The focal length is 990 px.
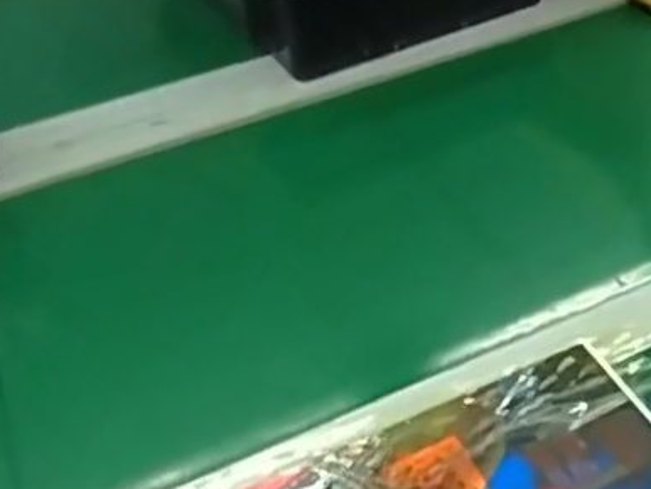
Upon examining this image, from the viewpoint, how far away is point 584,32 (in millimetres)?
840

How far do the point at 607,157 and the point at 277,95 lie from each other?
300 mm

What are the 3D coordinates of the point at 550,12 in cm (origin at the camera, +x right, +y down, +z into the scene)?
(19.5, -20.1, 83.0)

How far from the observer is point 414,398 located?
1.744 feet

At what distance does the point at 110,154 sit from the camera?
2.468ft

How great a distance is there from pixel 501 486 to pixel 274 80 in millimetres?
417

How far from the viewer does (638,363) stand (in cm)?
53.3

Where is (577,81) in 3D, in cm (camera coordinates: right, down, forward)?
(22.3, -14.4, 84.8)

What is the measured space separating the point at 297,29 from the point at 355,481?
38.8cm

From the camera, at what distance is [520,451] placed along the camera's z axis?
50.0 cm

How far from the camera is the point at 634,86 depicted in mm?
864

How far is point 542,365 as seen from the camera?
1.770ft

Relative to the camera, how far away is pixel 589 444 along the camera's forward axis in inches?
19.60

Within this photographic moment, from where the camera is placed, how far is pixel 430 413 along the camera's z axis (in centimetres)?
52.3

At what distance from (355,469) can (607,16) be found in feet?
1.716

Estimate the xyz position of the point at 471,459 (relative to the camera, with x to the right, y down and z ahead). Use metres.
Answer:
(0.074, 0.107, 0.499)

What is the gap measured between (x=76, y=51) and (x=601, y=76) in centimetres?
60.7
